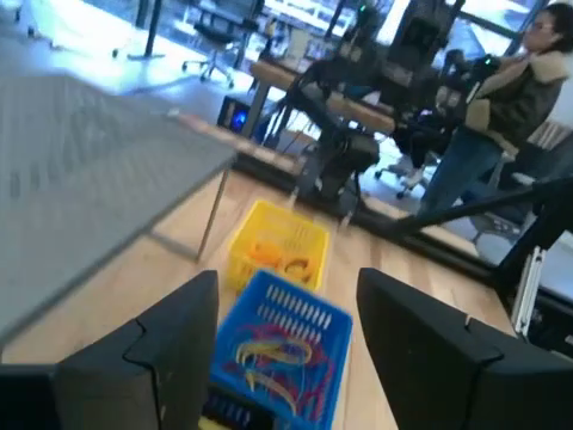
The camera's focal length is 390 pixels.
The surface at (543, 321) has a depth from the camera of 0.749 m.
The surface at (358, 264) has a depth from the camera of 0.638 m.
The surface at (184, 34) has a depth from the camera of 4.535 m.
